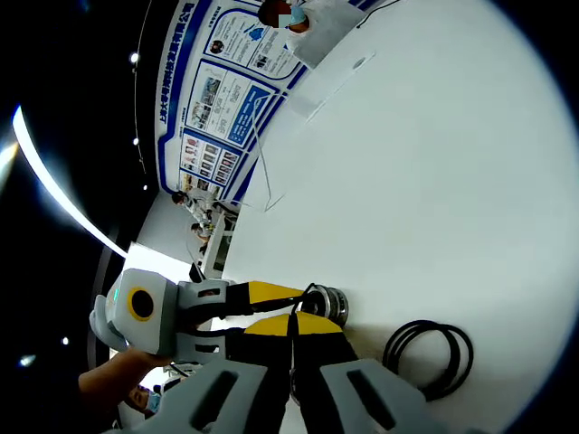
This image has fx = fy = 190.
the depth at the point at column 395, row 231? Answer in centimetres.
12.0 cm
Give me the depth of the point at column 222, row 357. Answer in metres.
0.116 m
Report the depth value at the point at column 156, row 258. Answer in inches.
129.8 in
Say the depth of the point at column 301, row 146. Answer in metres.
0.386 m
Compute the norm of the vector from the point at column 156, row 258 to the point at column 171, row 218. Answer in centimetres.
96.3 cm
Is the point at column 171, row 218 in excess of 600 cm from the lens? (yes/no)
No
